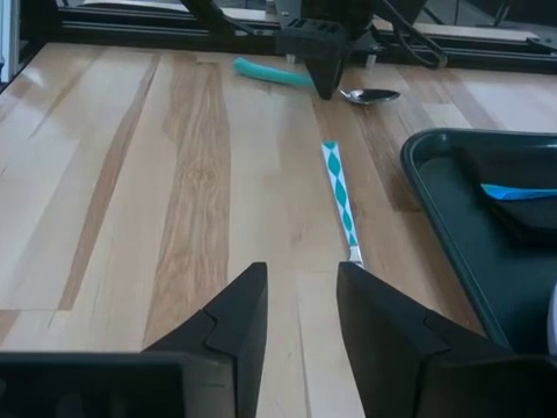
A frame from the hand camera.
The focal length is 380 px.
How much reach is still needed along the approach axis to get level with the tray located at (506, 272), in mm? 135 mm
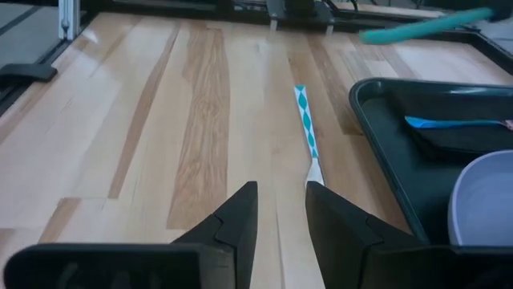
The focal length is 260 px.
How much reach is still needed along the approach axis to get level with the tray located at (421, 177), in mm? 138 mm
